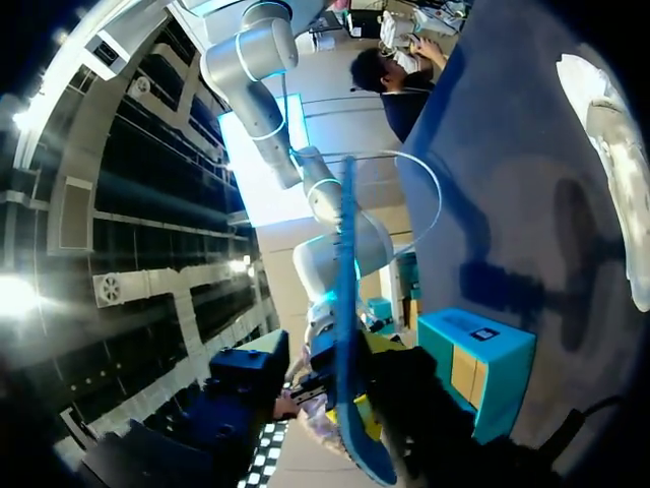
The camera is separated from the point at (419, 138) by 63.5 cm.
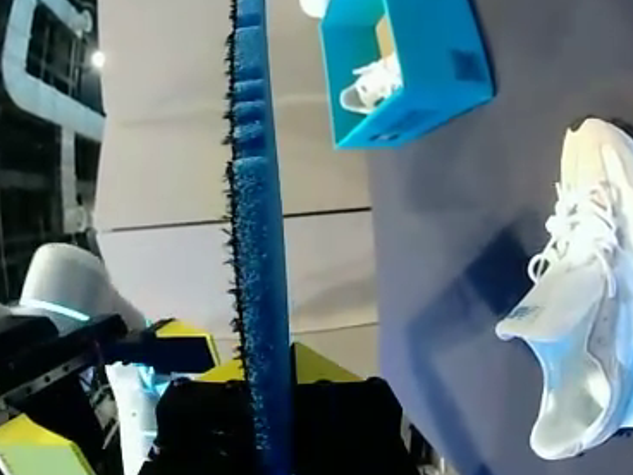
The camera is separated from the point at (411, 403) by 79.4 cm.
